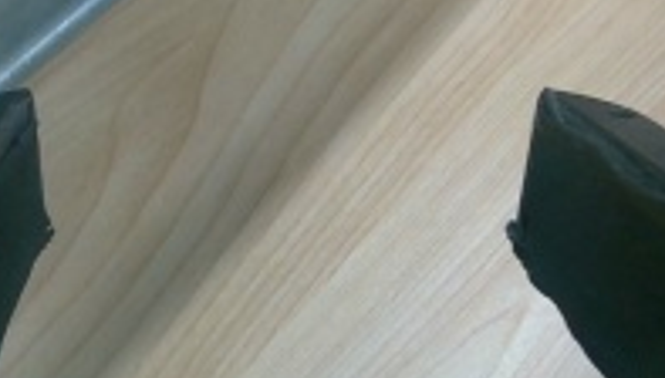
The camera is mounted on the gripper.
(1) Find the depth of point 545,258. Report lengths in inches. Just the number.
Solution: 4.2
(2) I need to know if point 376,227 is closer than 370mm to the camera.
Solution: Yes
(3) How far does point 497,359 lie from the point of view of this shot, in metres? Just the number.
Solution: 0.230
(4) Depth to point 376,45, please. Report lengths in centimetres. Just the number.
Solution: 25.2
